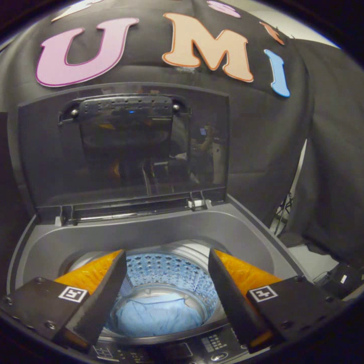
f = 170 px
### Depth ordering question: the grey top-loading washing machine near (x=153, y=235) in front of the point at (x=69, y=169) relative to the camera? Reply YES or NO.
NO

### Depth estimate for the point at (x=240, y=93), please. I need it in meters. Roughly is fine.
Roughly 0.45 m

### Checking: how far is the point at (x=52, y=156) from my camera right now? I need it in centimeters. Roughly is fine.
Roughly 19 cm

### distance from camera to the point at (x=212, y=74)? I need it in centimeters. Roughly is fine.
Roughly 39 cm

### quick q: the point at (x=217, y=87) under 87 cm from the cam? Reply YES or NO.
YES

